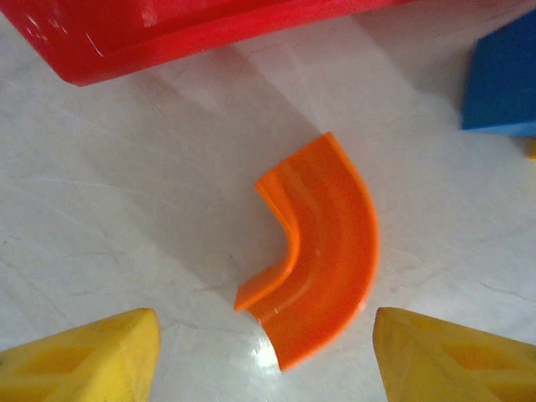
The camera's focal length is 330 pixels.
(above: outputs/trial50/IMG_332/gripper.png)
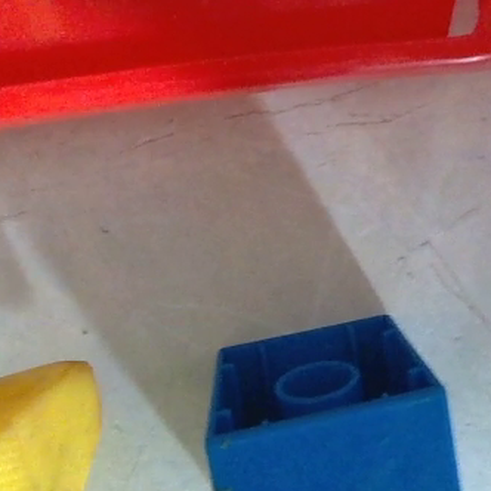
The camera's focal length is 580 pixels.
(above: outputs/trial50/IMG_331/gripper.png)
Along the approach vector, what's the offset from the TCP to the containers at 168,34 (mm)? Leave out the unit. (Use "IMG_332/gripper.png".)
35

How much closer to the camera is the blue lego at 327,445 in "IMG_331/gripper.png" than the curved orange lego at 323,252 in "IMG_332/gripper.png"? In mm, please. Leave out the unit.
45

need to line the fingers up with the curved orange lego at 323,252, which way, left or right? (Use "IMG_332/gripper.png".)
right

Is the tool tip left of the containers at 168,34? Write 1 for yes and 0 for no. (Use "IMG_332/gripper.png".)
0

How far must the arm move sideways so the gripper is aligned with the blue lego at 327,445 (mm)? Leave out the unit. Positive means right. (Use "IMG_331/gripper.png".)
-1

